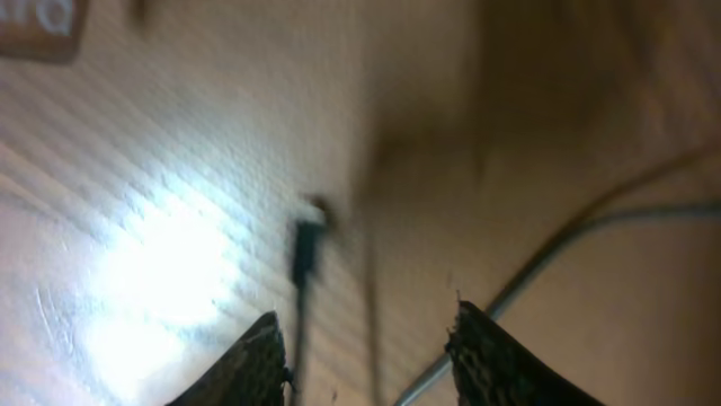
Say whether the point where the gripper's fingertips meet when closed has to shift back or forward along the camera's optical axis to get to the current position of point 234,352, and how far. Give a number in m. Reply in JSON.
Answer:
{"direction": "back", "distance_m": 0.024}

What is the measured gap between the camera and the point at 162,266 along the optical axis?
0.150 metres

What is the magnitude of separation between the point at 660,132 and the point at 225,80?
0.179 metres

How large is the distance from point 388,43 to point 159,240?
11.8cm

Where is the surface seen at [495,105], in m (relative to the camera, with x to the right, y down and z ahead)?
(0.055, -0.038, 0.144)

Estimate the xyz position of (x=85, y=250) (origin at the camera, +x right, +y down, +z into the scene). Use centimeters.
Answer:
(-10.9, 2.0, 14.5)

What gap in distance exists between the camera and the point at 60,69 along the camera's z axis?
128 mm

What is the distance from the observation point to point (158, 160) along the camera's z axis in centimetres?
13.9

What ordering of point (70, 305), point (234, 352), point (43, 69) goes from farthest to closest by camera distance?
point (70, 305), point (43, 69), point (234, 352)

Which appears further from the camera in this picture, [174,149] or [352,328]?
[352,328]

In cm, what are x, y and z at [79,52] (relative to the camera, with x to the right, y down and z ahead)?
(-9.8, -5.2, 12.7)

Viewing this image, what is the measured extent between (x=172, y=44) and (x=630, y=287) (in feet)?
0.728

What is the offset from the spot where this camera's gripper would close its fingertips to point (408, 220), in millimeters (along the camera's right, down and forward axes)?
(22, -27, 59)

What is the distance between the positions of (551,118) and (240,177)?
0.417 feet

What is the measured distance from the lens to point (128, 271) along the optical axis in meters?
0.149

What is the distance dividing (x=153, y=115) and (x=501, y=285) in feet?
0.527

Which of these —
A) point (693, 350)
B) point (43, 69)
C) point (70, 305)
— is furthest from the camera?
point (693, 350)

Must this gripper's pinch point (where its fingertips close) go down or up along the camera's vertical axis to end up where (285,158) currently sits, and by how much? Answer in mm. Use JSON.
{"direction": "up", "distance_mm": 52}

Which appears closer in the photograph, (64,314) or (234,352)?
(234,352)

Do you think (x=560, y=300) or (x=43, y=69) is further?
(x=560, y=300)

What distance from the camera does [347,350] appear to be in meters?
0.167

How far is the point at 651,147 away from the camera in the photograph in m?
0.155

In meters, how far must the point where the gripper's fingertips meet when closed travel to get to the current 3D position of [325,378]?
0.090

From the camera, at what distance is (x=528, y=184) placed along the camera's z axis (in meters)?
0.154

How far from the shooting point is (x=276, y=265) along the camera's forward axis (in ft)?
0.505

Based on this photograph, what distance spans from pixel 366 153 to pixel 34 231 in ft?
0.439

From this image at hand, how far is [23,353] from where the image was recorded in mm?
154
